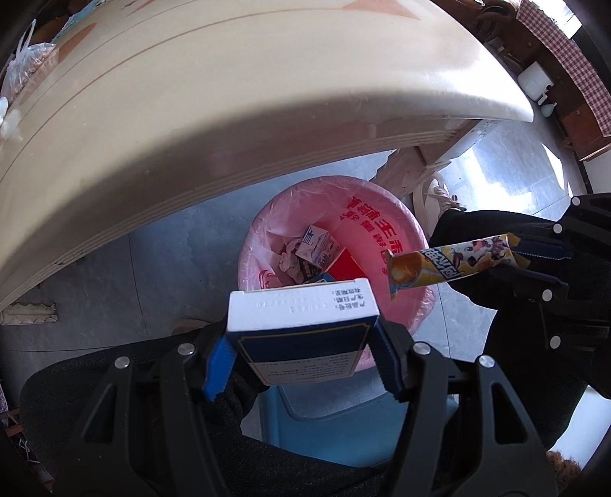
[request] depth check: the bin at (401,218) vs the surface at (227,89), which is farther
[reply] The bin at (401,218)
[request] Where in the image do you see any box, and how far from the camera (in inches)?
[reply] (301,332), 3.4 inches
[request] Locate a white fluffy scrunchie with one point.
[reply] This photo doesn't show any white fluffy scrunchie.
